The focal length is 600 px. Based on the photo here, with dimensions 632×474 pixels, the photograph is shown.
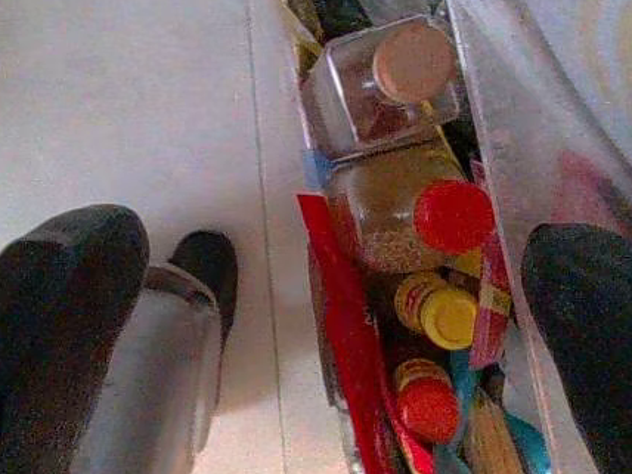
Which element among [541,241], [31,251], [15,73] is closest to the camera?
[31,251]

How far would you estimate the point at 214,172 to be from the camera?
0.633 metres

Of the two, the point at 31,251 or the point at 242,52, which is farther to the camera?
the point at 242,52

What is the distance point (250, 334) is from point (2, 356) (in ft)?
1.997

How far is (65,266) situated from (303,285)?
1.928 ft

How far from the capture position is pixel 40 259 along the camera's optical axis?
7.2cm

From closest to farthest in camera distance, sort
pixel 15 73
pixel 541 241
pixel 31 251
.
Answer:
pixel 31 251 → pixel 541 241 → pixel 15 73

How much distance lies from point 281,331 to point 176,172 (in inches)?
8.16

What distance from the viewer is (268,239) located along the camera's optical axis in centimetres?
64.8

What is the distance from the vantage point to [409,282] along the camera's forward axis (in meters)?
0.338

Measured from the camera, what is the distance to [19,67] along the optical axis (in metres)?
0.596

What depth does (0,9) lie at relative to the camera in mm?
586

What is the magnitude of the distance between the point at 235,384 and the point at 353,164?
15.74 inches

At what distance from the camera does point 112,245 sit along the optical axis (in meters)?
0.087

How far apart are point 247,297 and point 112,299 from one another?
0.571 meters

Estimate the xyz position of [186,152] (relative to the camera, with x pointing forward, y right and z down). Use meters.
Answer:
(0.627, -0.138, -0.090)

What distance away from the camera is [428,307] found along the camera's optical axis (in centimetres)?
32.6

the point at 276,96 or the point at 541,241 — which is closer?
the point at 541,241

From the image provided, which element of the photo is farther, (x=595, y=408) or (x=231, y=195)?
(x=231, y=195)

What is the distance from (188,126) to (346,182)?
331 millimetres

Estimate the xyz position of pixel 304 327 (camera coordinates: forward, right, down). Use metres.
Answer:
(0.664, -0.013, 0.098)

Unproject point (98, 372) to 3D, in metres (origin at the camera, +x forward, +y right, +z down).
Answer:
(0.083, -0.030, 0.019)

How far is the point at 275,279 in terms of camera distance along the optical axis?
2.146 feet
